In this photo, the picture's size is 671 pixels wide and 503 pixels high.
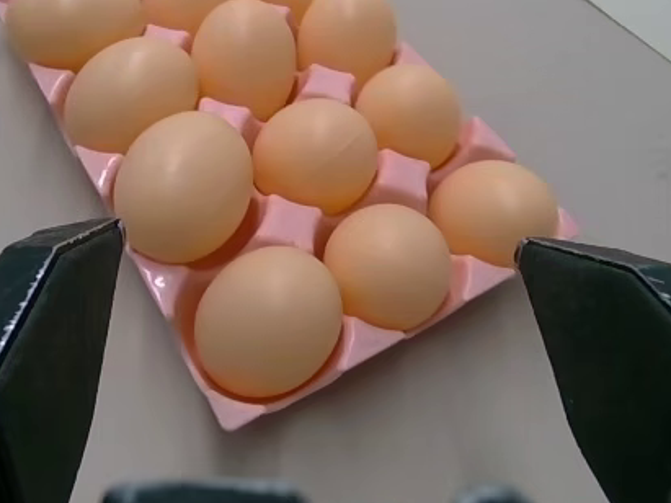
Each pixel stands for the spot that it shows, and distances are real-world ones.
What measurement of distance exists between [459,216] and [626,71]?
0.176 metres

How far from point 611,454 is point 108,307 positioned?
0.069m

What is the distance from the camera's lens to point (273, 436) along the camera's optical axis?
18.6 centimetres

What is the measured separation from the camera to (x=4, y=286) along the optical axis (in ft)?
0.213

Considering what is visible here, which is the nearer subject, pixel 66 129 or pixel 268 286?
pixel 268 286

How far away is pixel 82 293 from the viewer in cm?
7.8

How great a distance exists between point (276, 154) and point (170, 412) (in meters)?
0.085

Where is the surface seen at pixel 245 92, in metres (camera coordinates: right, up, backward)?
(-0.033, 0.058, -0.229)

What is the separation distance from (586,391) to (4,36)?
0.923 ft

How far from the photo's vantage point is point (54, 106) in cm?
21.4

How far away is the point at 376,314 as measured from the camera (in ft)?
0.617

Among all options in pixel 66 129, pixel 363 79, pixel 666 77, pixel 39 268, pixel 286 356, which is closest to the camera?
pixel 39 268

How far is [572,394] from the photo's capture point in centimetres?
9.1

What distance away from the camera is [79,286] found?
0.077 m

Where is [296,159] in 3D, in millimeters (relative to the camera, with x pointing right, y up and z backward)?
(-13, 30, -205)

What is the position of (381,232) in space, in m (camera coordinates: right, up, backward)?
(0.013, 0.006, -0.191)

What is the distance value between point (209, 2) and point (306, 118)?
0.079 metres

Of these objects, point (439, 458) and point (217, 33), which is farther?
point (217, 33)

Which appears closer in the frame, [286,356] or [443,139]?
[286,356]

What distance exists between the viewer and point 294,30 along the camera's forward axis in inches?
10.44

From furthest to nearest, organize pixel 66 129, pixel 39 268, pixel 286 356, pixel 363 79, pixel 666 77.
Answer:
pixel 666 77 > pixel 363 79 > pixel 66 129 > pixel 286 356 > pixel 39 268

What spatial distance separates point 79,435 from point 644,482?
6.5 cm

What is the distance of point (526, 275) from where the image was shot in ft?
0.343
